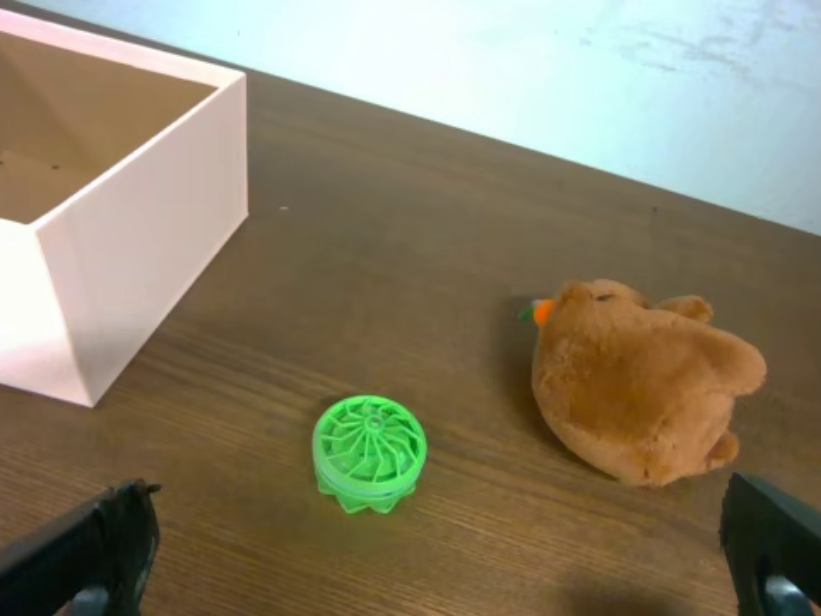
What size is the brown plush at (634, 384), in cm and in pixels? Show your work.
Actual size ≈ 9.4 cm
Endpoints: (533, 367), (735, 402)
Size in pixels = √((735 − 533)² + (402 − 367)²) = 205 px
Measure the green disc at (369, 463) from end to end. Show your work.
Actual size ≈ 5.2 cm
Endpoints: (369, 396), (369, 509)
Size in pixels = 509 − 396 = 113 px
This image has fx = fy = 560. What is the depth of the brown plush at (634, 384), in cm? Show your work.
Distance from the camera = focal length × actual size / size in pixels = 560 × 9.4 / 205 = 25.7 cm
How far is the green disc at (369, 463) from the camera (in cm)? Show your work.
Distance from the camera = focal length × actual size / size in pixels = 560 × 5.2 / 113 = 25.8 cm
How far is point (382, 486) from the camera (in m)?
0.238
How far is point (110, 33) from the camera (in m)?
0.623
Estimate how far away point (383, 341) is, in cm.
33.8
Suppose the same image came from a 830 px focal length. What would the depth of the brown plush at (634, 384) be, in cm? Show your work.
Distance from the camera = focal length × actual size / size in pixels = 830 × 9.4 / 205 = 38.1 cm
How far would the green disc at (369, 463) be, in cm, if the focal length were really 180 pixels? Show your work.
Distance from the camera = focal length × actual size / size in pixels = 180 × 5.2 / 113 = 8.3 cm
